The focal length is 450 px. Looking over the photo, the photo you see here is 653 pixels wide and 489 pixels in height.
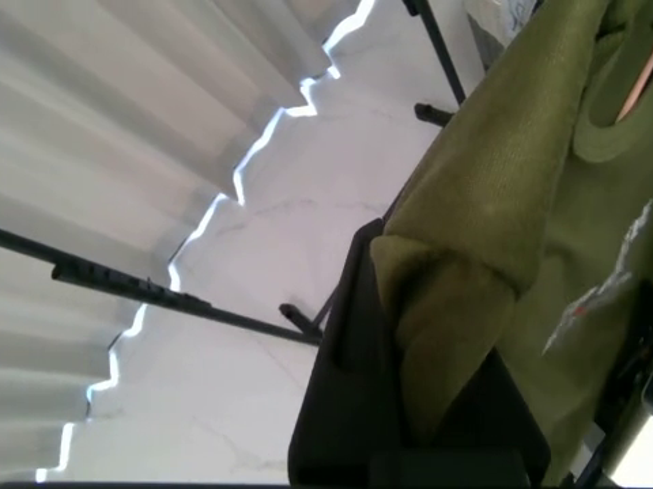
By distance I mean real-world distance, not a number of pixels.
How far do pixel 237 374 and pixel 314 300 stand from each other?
0.328 meters

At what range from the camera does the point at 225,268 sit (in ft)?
4.970

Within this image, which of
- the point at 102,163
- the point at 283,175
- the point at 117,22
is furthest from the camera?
the point at 283,175

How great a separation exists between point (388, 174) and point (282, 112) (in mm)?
540

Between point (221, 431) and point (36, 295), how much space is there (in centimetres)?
68.7

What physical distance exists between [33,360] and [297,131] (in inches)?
44.32

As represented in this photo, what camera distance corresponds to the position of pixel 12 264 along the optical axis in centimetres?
126.6

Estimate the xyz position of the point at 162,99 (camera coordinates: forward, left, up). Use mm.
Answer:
(1355, 490, 436)

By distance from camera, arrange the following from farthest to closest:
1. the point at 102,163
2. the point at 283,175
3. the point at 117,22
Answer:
the point at 283,175 > the point at 102,163 > the point at 117,22

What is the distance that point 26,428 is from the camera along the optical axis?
4.876ft

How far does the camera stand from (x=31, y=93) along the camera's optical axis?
1.117 m

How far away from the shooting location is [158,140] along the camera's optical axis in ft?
4.549

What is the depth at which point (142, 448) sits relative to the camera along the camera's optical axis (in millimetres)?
1420

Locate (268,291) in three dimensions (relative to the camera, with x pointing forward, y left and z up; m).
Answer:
(1.390, 0.177, -0.147)

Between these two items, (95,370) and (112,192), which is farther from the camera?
(95,370)

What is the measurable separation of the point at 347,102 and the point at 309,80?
0.200 m

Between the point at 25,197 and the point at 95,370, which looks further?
the point at 95,370

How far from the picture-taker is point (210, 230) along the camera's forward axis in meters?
1.613

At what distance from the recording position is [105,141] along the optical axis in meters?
1.293

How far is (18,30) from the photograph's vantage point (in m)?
1.040

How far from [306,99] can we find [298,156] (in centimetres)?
22.8

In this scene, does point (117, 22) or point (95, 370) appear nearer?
point (117, 22)

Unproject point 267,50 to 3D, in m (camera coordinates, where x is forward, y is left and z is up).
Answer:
(1.432, 0.187, 0.623)
